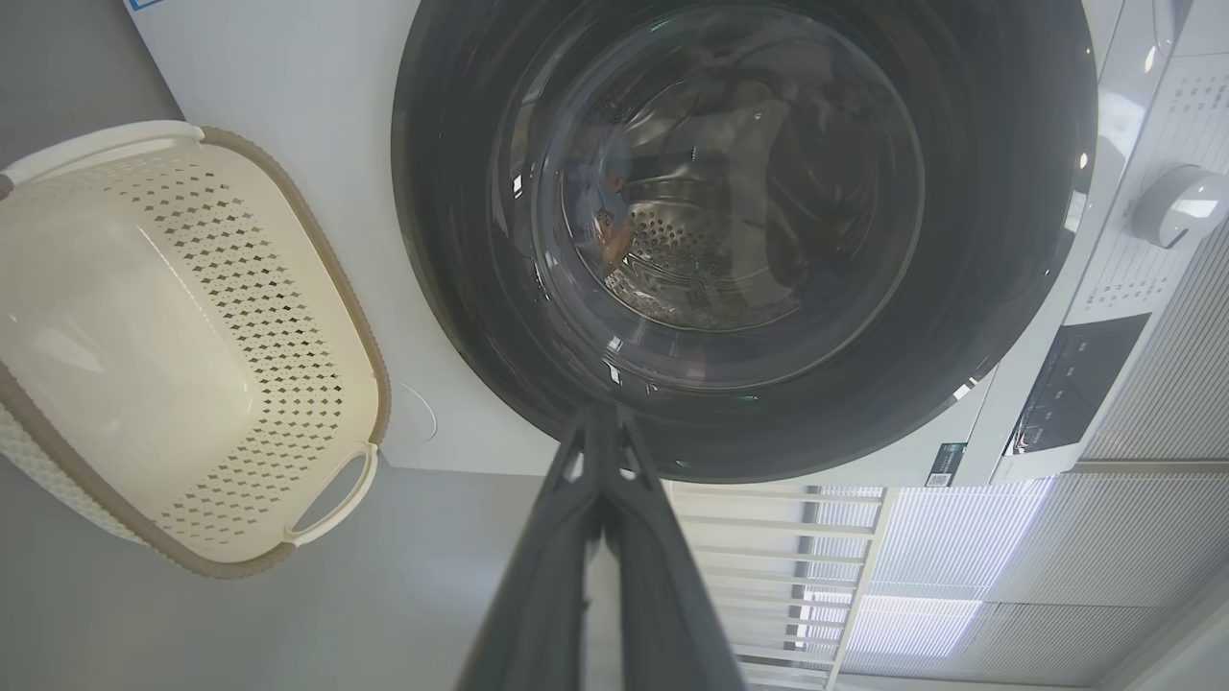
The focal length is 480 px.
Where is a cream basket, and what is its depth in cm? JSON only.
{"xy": [194, 380], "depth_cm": 42.0}
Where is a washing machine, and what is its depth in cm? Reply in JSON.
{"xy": [787, 222], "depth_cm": 38.3}
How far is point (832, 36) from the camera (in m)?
0.280
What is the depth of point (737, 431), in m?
0.423
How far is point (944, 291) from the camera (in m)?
0.337
